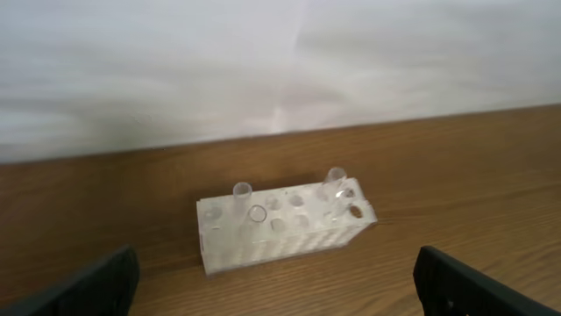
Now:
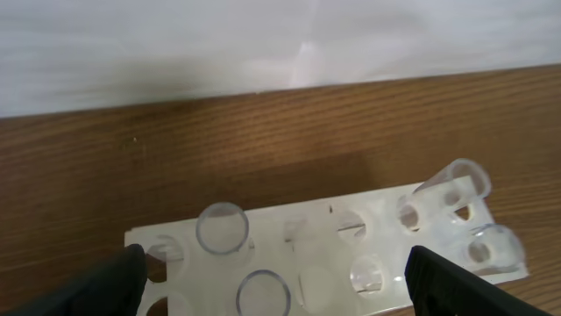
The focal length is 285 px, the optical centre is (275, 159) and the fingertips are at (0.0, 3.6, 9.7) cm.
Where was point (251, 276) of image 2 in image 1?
[253, 206]
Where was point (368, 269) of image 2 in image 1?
[303, 217]
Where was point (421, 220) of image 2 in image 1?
[329, 198]
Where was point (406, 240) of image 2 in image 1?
[322, 206]
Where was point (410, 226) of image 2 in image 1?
[324, 200]
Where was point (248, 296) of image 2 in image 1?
[252, 213]
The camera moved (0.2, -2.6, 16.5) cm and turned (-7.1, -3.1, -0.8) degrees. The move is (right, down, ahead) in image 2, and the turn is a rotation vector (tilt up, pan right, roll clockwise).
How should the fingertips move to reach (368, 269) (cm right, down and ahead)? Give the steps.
Match in image 1: (303, 217)
Lens distortion: small
Without the rotation = (303, 217) rotated by (7.1, 3.1, 0.8) degrees = (317, 182)
Shift in y = 182 - 269 = -87 px
Pixels from centre = 182 - 159 = 23 px
Depth = (focal length · move down - pixels from centre · move ahead) / shift = (285 · (-2.6) - 23 · 16.5) / (-87) = (-741 - 379.5) / (-87) = -1120.5 / (-87) = 12.9 cm
Right of the camera = (x - centre x) · depth / focal length = (368 - 275) · 12.9 / 285 = 4.2 cm
Down from the camera = (y - centre y) · depth / focal length = (269 - 159) · 12.9 / 285 = 5.0 cm
Offset = (right, down, depth) - fingertips = (4.2, 5.0, 12.9) - (0.0, 3.6, 9.7) = (4.2, 1.4, 3.2) cm
Between the fingers? no
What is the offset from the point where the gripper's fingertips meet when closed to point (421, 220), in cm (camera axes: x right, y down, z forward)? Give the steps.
Match in image 1: (329, 198)
Lens distortion: small
Without the rotation = (329, 198) rotated by (7.1, 3.1, 0.8) degrees = (344, 164)
Shift in x = 344 - 421 = -77 px
Pixels from centre = 344 - 275 = 69 px
Depth = (focal length · move right - pixels from centre · move ahead) / shift = (285 · 0.2 - 69 · 16.5) / (-77) = (57 - 1138.5) / (-77) = -1081.5 / (-77) = 14.0 cm
Right of the camera = (x - centre x) · depth / focal length = (421 - 275) · 14.0 / 285 = 7.2 cm
Down from the camera = (y - centre y) · depth / focal length = (220 - 159) · 14.0 / 285 = 3.0 cm
Offset = (right, down, depth) - fingertips = (7.2, 3.0, 14.0) - (0.0, 3.6, 9.7) = (7.2, -0.6, 4.3) cm
Between the fingers? no
